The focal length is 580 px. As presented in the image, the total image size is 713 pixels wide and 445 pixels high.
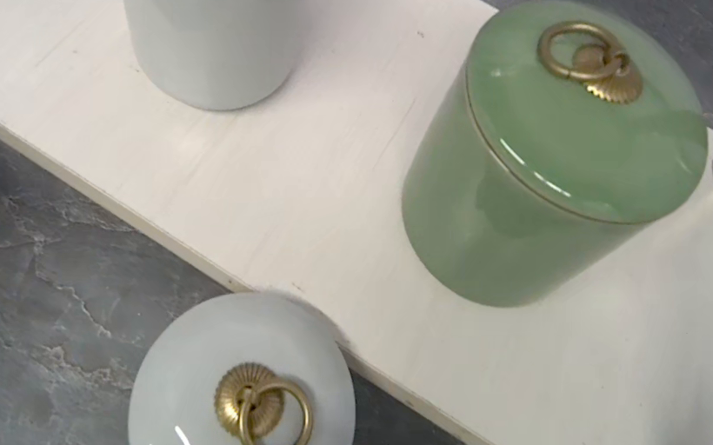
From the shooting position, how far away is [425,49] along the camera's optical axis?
0.987 feet

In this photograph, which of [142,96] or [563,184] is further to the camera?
[142,96]

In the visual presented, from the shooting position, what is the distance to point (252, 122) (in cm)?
26.0

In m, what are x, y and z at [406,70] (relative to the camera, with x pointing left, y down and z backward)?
(-0.024, -0.071, -0.293)

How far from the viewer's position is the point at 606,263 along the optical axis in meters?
0.271

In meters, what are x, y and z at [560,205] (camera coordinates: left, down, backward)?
(-0.059, -0.005, -0.176)

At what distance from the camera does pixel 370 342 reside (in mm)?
231

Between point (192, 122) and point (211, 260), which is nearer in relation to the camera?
point (211, 260)

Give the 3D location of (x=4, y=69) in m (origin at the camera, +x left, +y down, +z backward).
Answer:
(0.153, -0.062, -0.242)

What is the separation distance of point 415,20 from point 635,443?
20.8 cm

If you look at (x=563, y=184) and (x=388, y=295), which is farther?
(x=388, y=295)

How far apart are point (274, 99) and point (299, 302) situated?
9.2cm

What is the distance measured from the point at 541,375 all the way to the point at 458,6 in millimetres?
186

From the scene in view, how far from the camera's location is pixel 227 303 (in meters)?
0.206

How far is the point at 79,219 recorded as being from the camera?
0.288 metres

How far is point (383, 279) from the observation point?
24.3 centimetres

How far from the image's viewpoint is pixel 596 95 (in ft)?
0.587

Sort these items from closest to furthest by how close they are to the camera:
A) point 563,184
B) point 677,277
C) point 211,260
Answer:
point 563,184 → point 211,260 → point 677,277

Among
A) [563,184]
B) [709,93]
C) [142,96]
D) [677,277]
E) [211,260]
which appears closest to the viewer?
[563,184]

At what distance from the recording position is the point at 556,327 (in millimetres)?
252

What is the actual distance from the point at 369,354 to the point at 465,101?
3.85 inches

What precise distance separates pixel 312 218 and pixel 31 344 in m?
0.142

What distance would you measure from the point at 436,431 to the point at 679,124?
17.0 cm
